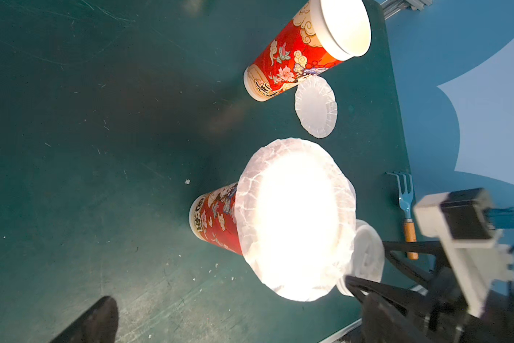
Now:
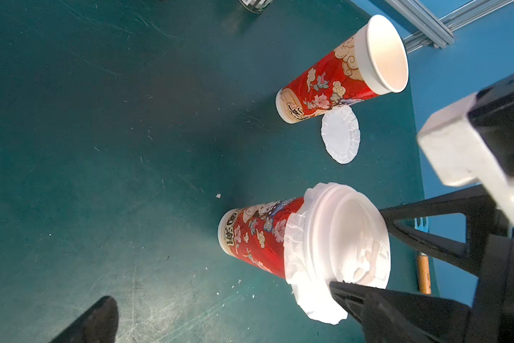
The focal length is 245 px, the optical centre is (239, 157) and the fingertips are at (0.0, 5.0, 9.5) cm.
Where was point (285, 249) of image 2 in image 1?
[238, 229]
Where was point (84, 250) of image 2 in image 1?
[44, 249]
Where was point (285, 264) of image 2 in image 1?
[240, 243]
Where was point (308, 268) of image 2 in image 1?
[258, 244]
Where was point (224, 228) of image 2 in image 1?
[193, 214]
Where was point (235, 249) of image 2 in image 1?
[204, 234]
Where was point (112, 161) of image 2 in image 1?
[66, 156]
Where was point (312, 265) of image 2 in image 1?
[261, 242]
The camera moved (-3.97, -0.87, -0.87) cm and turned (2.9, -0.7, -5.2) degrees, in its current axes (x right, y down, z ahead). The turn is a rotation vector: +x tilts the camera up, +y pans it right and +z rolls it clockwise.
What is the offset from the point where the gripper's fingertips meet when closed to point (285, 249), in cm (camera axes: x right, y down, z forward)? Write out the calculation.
Match in image 1: (238, 229)
Lens distortion: small
Corrected for the turn = (238, 229) rotated by (-2.9, 0.7, 5.2) degrees = (234, 242)
Shift in x = 234 - 285 = -51 px
Pixels from centre = 234 - 239 = -5 px
Depth = (focal length × move right - pixels from centre × move ahead) / shift = (245 × (-3.97) - (-5) × (-0.87)) / (-51) = (-972.65 - 4.35) / (-51) = -977 / (-51) = 19.2 cm
Right of the camera ≈ 3.6 cm
Down from the camera ≈ 6.7 cm
From the fingertips = (right, down, depth) - fingertips = (3.6, 6.7, 19.2) - (0.0, 5.0, 9.5) = (3.6, 1.7, 9.7) cm
Between the fingers? no
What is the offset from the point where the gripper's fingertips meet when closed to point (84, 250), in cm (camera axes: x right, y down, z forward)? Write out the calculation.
Match in image 1: (44, 249)
Lens distortion: small
Corrected for the turn = (44, 249) rotated by (-2.9, 0.7, 5.2) degrees = (37, 244)
Shift in x = 37 - 84 = -47 px
Pixels from centre = 37 - 239 = -202 px
Depth = (focal length × move right - pixels from centre × move ahead) / shift = (245 × (-3.97) - (-202) × (-0.87)) / (-47) = (-972.65 - 175.74) / (-47) = -1148.39 / (-47) = 24.4 cm
Right of the camera ≈ -15.4 cm
Down from the camera ≈ 8.6 cm
From the fingertips = (right, down, depth) - fingertips = (-15.4, 8.6, 24.4) - (0.0, 5.0, 9.5) = (-15.4, 3.6, 14.9) cm
Between the fingers? no
